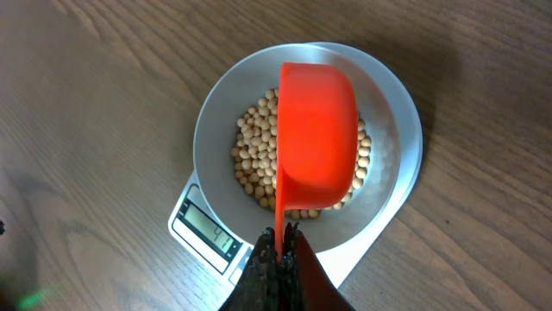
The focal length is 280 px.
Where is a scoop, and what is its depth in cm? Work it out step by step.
Location: (316, 104)
Opposite edges: (278, 161), (354, 163)
Span in pixels = √((354 - 278)² + (163 - 161)²) = 76 px
Physical span ≈ 2.6 cm
Distance from the camera = focal length · physical span / span in pixels = 280 · 2.6 / 76 = 9.6 cm
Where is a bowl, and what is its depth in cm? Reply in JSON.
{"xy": [252, 77], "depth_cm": 17.6}
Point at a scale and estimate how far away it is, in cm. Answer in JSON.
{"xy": [219, 249], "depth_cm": 24.8}
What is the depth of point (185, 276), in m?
0.277
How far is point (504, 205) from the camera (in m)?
0.194
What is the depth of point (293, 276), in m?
0.067
